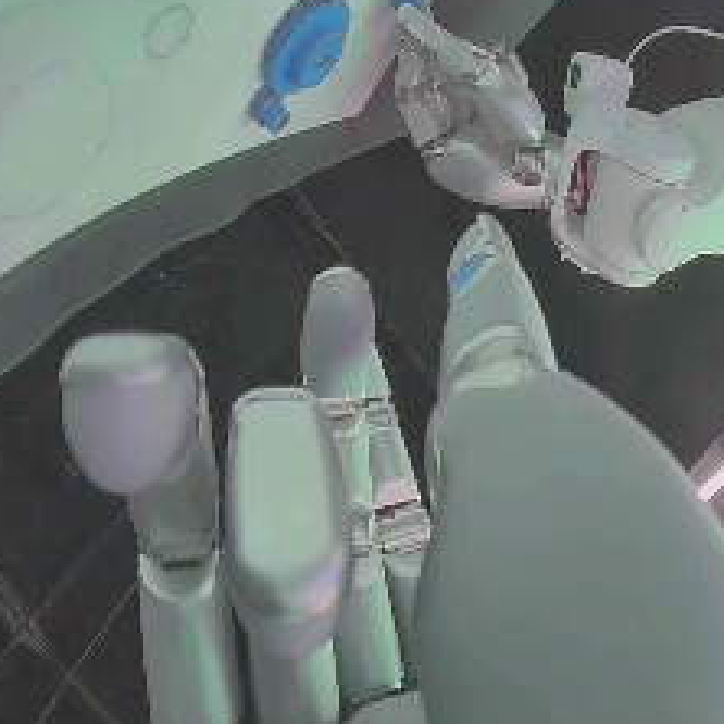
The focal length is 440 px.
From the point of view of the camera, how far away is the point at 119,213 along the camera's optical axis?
0.245 metres

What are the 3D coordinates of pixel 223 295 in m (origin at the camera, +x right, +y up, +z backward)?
(-0.288, 0.112, -0.906)

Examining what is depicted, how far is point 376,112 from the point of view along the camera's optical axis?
1.556ft

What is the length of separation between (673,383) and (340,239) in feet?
3.293

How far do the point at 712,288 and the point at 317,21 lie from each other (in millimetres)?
1238

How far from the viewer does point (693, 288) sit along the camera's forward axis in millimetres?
981

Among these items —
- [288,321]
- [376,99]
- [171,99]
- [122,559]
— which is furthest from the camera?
[288,321]

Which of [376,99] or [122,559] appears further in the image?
[122,559]

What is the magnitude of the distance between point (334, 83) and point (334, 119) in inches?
2.28

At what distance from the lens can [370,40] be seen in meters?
0.330

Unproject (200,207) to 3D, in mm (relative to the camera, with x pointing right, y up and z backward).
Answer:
(-125, 94, -326)

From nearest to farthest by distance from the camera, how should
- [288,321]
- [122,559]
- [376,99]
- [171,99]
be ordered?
[171,99]
[376,99]
[122,559]
[288,321]

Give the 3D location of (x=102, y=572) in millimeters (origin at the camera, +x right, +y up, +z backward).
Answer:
(-439, -253, -641)

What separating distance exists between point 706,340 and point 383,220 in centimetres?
96.4

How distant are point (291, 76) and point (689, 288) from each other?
119.1 centimetres

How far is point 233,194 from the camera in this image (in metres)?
0.357

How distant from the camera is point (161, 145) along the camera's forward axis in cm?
23.3

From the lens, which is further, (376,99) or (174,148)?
(376,99)

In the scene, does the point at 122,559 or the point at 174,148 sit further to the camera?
the point at 122,559

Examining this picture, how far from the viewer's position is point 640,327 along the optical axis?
1048 millimetres

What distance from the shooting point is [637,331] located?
1.053m

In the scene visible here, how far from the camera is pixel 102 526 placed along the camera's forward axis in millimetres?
663

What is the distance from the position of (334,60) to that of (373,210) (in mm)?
855
